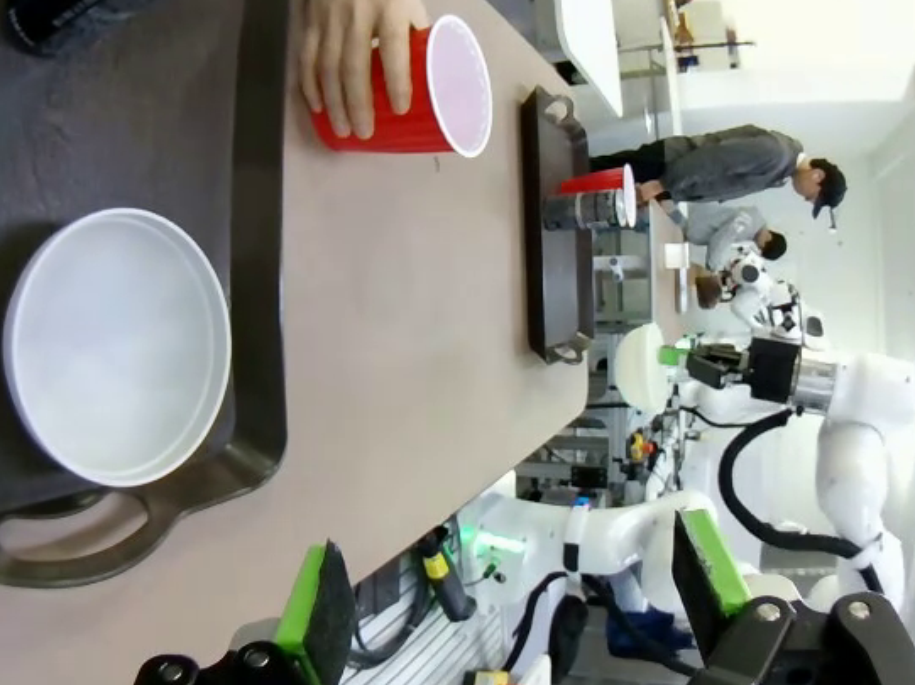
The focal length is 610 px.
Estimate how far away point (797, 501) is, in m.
3.667
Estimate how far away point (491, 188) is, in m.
0.713
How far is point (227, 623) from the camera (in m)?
0.319
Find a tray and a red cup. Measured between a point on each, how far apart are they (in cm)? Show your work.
Tray: at (542, 119), depth ~ 86.4 cm
Red cup: at (464, 93), depth ~ 42.7 cm
Difference in the image plane ~ 15.7 cm
Depth difference = 86.4 - 42.7 = 43.7 cm
Distance = sqrt(difference in the image plane**2 + depth difference**2) = sqrt(15.7**2 + 43.7**2) = 46.4 cm
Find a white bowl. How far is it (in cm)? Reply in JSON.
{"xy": [117, 340], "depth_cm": 26.1}
